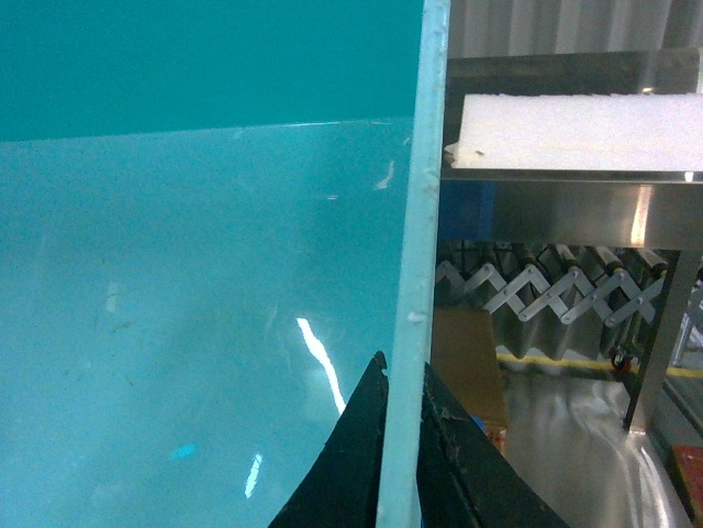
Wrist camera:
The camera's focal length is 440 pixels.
Judging from the image, how far is the surface at (109, 160) from the surface at (196, 205)? (Unit: cm)
Answer:
5.4
Checking: how far is the surface at (173, 133) from my camera right now? (Unit: cm)
Answer:
20.1
What distance separates the surface at (177, 377) from the camera? (Unit: cm)
Answer:
17.4
Is the surface at (444, 391) located more distant from the camera compared to the surface at (196, 205)? Write 1 for yes and 0 for no.
Answer:
0
In three-dimensional space, how far apart are the surface at (173, 133) and the surface at (163, 292)? (Unit: cm)
Answer:
7.3
